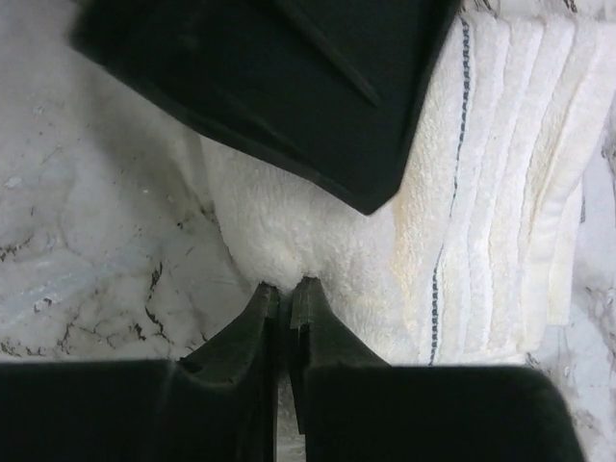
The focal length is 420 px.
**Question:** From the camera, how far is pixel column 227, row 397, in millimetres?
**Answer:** 43 mm

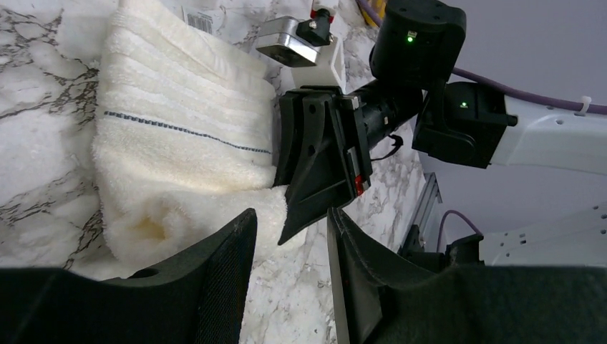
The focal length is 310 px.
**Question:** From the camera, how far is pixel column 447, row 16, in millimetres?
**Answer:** 248 mm

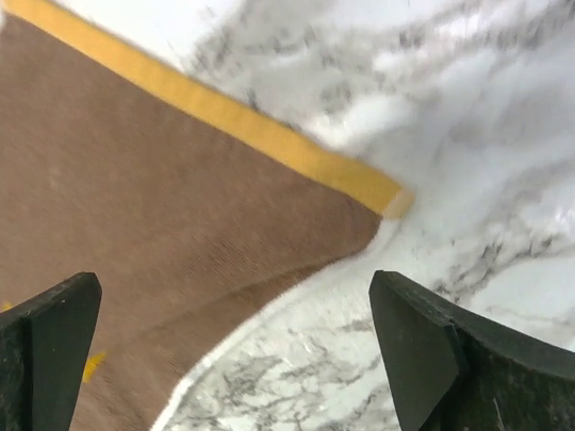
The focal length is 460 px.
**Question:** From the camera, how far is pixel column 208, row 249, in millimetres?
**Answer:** 246 mm

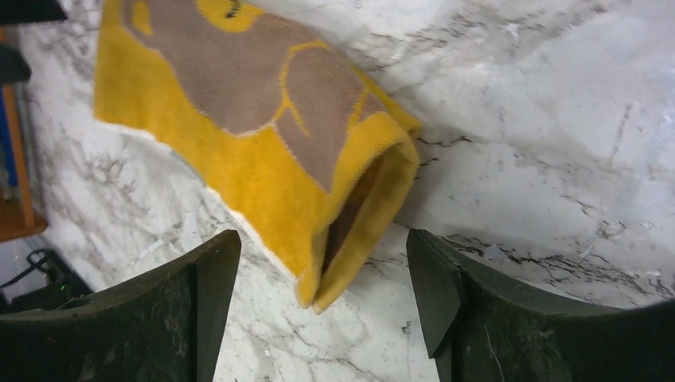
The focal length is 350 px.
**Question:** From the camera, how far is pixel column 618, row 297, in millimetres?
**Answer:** 129 mm

